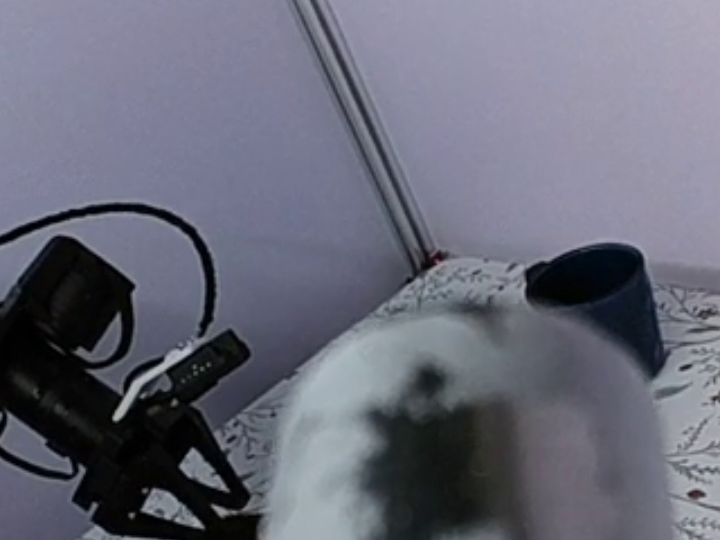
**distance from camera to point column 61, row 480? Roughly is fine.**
69 cm

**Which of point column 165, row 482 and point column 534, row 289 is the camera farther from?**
point column 534, row 289

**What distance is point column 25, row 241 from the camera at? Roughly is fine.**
71 cm

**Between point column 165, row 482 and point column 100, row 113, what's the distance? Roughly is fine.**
42 cm

